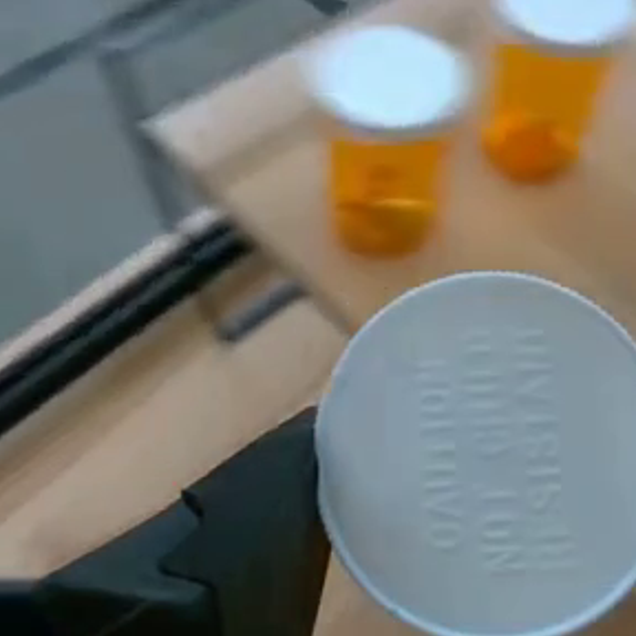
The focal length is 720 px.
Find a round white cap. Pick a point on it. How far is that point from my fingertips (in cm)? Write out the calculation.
Where the fingertips would meet: at (490, 444), depth ~ 11.0 cm
Round white cap: at (387, 73), depth ~ 20.8 cm
Forward = object depth - fingertip depth = 20.8 - 11.0 = 9.8 cm
Right of the fingertips ~ -2.1 cm
Down from the fingertips ~ -9.1 cm
Distance = sqrt(forward**2 + right**2 + down**2) = sqrt(9.8**2 + (-2.1)**2 + (-9.1)**2) = 13.5 cm
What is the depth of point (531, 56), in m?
0.23
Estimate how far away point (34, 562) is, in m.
0.33
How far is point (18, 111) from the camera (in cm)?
158.0
